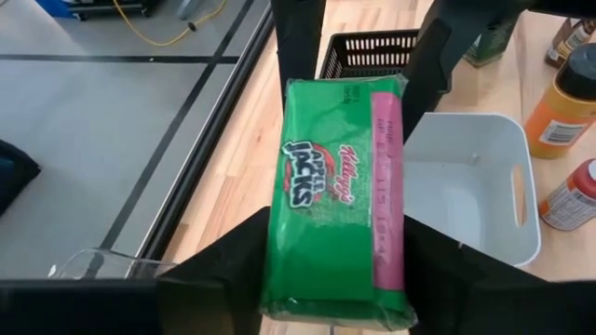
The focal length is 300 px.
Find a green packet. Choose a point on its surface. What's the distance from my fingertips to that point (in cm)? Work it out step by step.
Where the fingertips would meet: pixel (328, 222), depth: about 11.0 cm
Green packet: pixel (333, 269), depth: about 7.3 cm
Ahead = object depth - fingertip depth = 7.3 - 11.0 = -3.7 cm
Right of the fingertips: about -0.2 cm
Down from the fingertips: about 0.5 cm
Straight-line distance = sqrt(ahead^2 + right^2 + down^2) = sqrt((-3.7)^2 + (-0.2)^2 + 0.5^2) = 3.7 cm
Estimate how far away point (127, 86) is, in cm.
208.9
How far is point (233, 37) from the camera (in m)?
2.080
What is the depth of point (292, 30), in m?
0.104
